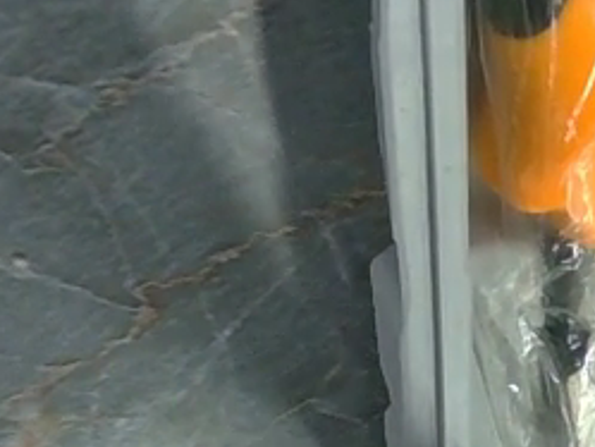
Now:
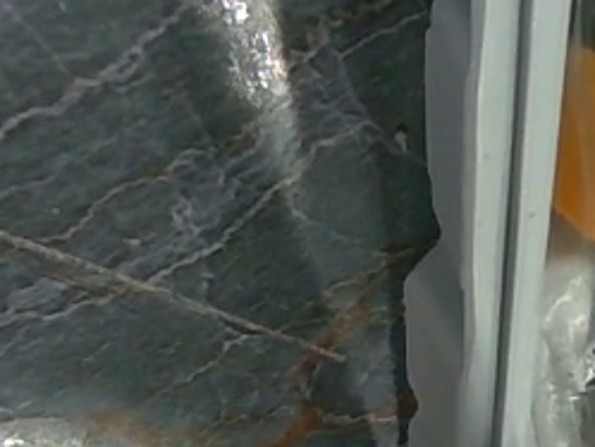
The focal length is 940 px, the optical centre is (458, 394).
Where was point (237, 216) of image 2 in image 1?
out of view
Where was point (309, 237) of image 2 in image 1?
out of view
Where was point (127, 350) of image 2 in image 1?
out of view
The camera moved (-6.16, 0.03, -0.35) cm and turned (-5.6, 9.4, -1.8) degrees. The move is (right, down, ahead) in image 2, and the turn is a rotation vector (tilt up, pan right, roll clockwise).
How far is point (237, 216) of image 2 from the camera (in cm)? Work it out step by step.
Match in image 1: out of view, so can't triangulate
Depth ≈ 9.8 cm
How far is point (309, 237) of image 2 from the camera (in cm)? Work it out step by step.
Match in image 1: out of view, so can't triangulate
Depth ≈ 10.5 cm
